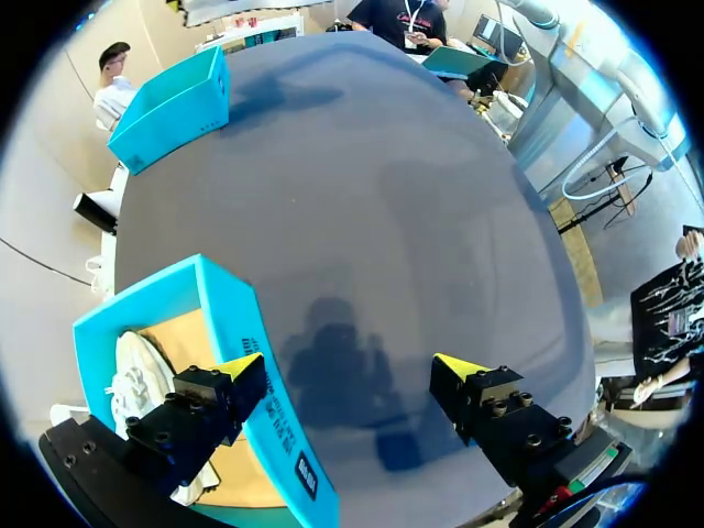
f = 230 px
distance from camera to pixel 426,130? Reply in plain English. I'd say 430 millimetres.
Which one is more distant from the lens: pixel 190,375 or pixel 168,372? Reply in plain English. Pixel 168,372 is the more distant one.
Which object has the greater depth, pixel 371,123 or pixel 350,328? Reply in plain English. My answer is pixel 371,123.
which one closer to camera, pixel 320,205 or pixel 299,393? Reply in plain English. It looks like pixel 299,393 is nearer.
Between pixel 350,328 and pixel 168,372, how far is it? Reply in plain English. About 294 millimetres, straight-line.
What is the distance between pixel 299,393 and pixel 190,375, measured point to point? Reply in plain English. Looks like 249 millimetres.
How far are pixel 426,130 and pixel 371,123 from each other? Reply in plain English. Close to 124 millimetres.
